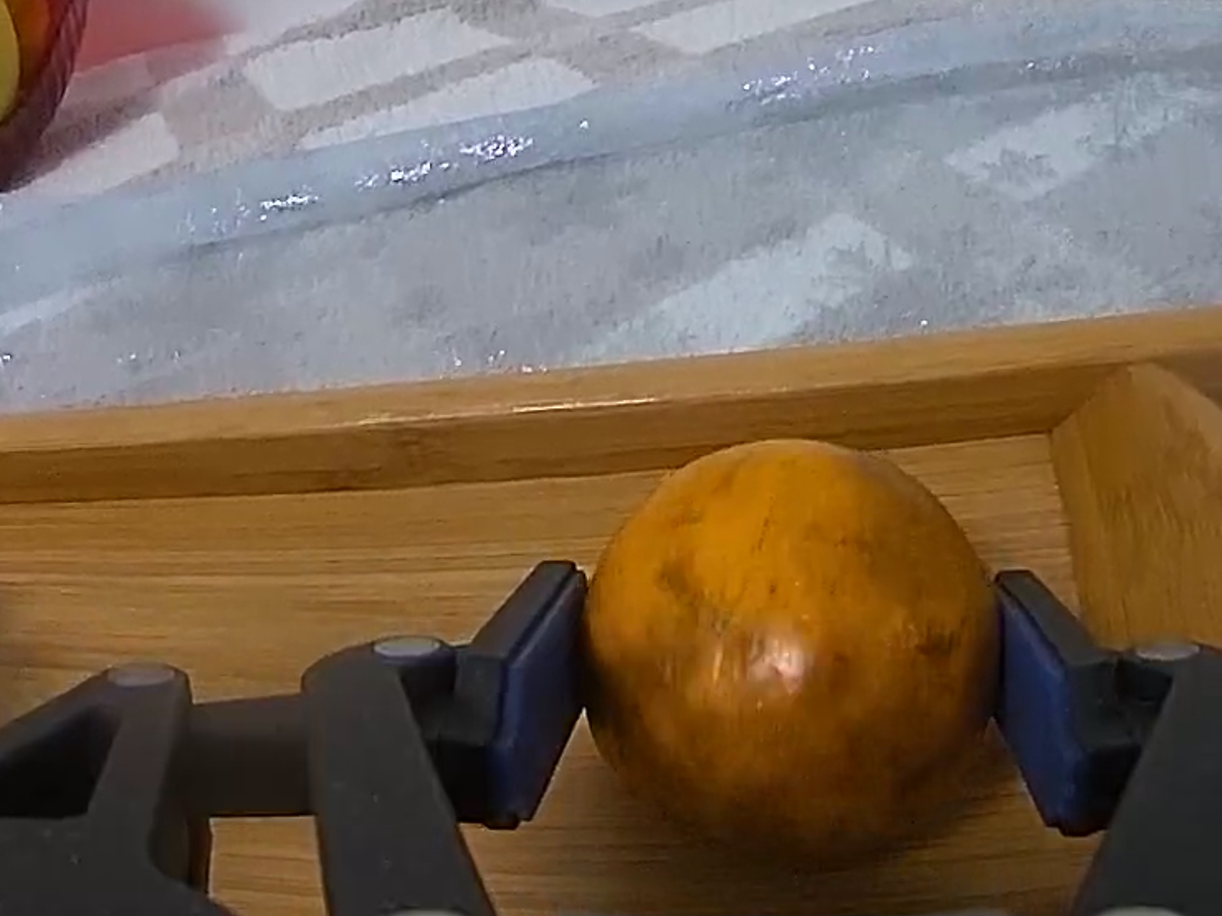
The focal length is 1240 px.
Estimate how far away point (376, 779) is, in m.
0.076
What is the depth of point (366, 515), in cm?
21.8
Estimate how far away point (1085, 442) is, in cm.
20.1
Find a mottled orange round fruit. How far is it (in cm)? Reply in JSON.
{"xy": [787, 629], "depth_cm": 13.2}
